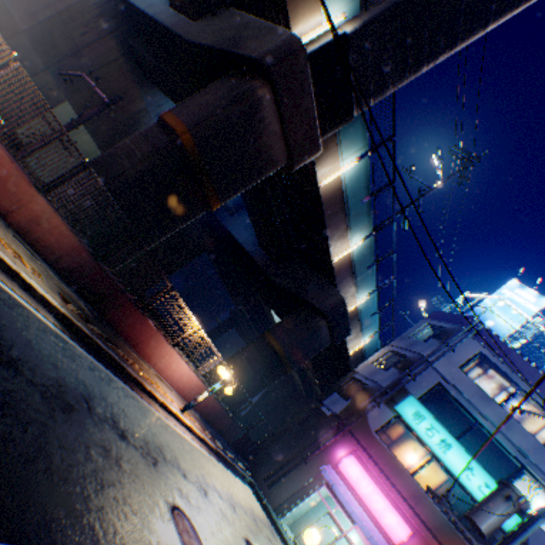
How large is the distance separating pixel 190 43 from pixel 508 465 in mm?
23834

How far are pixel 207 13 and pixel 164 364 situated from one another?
12.2m

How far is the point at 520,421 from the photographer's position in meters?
24.1

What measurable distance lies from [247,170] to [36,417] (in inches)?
424

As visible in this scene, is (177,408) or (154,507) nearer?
(154,507)

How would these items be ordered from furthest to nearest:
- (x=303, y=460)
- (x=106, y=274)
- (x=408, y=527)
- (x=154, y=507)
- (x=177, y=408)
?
(x=303, y=460)
(x=408, y=527)
(x=177, y=408)
(x=106, y=274)
(x=154, y=507)

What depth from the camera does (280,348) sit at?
78.2 feet

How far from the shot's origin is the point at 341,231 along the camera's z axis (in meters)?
21.6

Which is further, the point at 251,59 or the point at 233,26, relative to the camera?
the point at 233,26

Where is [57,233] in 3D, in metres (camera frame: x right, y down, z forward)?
(-5.17, -0.92, 10.79)

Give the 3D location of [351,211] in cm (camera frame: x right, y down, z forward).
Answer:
(354, -269, 2098)

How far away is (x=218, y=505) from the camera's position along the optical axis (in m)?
13.1

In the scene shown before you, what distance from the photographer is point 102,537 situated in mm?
5599

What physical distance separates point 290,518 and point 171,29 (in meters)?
24.4

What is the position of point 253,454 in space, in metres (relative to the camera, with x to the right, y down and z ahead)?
(-1.18, 10.76, 26.47)

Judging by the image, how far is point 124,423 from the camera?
9.61 metres

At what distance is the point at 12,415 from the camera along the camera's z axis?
5436 mm

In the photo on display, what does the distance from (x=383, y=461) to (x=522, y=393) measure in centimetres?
844

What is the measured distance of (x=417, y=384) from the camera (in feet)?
84.5

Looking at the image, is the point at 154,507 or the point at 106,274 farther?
the point at 106,274

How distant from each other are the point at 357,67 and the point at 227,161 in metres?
5.27

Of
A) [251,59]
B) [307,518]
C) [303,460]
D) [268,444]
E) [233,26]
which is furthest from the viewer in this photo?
[268,444]

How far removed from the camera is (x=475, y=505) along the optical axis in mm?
13511
